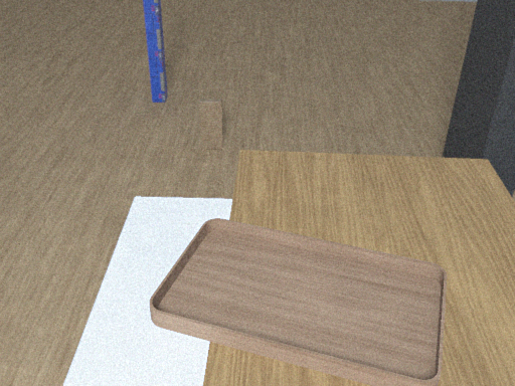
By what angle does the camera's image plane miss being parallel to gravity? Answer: 32°
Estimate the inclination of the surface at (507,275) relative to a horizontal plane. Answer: 0°
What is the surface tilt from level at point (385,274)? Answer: 0°
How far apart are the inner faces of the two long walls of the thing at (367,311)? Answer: 13.4 centimeters
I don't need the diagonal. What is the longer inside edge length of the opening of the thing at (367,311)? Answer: 22.8 centimeters
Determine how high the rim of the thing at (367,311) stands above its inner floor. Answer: 1.5 centimeters
